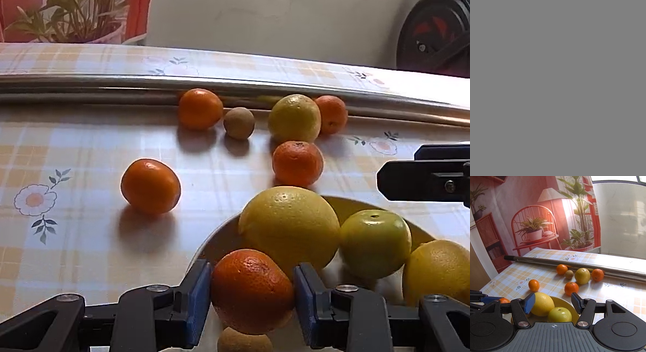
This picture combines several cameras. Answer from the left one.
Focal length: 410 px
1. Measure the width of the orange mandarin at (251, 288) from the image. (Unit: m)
roughly 0.026 meters
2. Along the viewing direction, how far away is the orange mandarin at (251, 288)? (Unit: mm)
About 131 millimeters.
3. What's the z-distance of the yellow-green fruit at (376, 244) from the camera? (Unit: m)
Roughly 0.236 meters.
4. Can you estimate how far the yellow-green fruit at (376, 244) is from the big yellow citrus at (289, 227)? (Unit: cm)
Looks like 6.0 centimeters.
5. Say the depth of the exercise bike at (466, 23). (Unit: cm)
Approximately 114.0 centimeters.
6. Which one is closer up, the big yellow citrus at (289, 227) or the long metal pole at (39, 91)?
Pretty sure it's the big yellow citrus.
